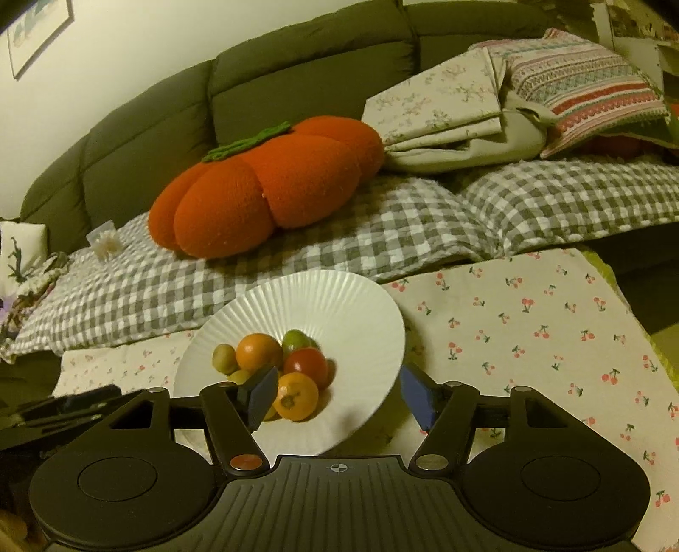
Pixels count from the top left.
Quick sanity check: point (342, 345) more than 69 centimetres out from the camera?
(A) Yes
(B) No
B
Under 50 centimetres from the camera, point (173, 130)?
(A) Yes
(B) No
B
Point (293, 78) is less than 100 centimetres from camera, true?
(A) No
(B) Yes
B
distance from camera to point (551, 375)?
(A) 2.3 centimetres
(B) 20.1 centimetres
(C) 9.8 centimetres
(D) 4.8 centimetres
B
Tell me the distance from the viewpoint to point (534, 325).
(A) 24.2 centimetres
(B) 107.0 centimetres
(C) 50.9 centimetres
A
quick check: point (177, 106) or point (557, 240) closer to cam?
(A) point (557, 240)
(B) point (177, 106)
A
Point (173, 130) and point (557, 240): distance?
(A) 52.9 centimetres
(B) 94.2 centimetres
B
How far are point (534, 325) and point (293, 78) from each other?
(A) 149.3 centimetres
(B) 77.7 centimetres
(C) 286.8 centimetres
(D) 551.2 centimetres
B
